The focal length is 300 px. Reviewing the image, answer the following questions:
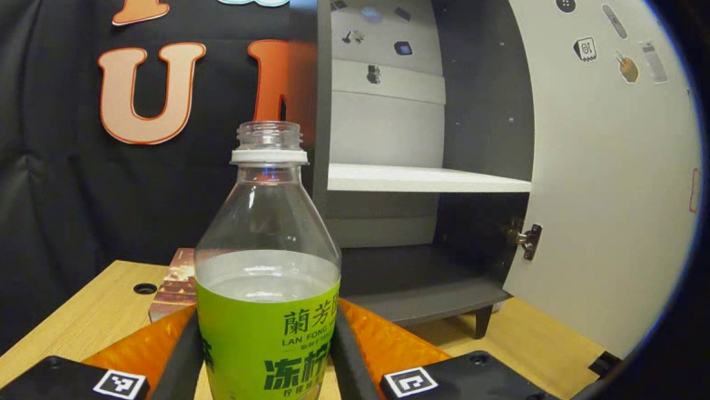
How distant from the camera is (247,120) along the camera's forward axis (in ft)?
2.07

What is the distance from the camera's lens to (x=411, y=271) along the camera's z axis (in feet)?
1.75

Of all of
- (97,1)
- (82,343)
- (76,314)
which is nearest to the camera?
(82,343)

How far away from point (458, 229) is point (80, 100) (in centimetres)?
103.3

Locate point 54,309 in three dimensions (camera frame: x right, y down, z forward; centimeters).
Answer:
(-83.2, 43.2, 44.8)

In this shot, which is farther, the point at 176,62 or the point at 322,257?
the point at 176,62

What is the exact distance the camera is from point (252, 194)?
0.348 feet

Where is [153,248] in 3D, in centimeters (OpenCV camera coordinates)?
(-54.6, 17.4, 66.0)

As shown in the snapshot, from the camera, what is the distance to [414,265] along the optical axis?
1.841ft

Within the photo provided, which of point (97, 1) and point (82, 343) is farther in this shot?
point (97, 1)

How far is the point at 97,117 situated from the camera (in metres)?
0.51

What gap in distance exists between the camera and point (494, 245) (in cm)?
49.8

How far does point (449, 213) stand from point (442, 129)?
21.6cm

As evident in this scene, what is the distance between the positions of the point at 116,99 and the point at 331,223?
0.65m

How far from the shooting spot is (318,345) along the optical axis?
10.9 cm

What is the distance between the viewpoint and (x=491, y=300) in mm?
425

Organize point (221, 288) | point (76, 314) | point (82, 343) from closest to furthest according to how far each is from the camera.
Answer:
1. point (221, 288)
2. point (82, 343)
3. point (76, 314)

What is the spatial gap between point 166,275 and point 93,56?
706mm

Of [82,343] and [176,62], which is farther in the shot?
[176,62]

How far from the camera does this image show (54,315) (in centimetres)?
28.2

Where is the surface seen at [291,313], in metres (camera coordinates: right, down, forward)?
(-0.020, 0.047, 0.096)

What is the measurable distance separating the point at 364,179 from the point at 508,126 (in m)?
0.34

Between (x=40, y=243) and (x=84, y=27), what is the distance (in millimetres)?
748
